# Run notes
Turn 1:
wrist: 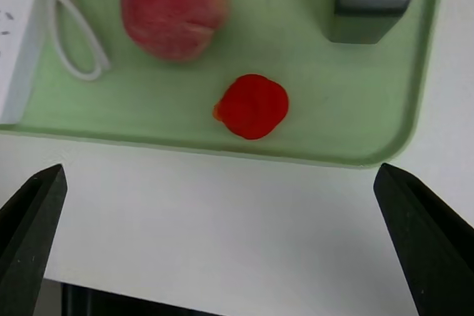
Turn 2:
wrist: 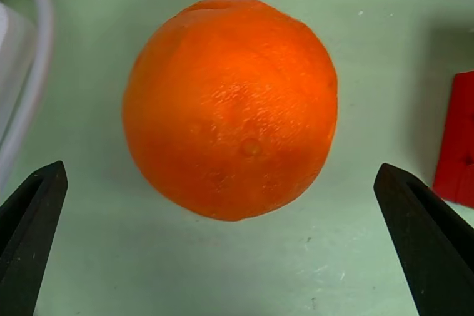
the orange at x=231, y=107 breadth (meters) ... 0.071
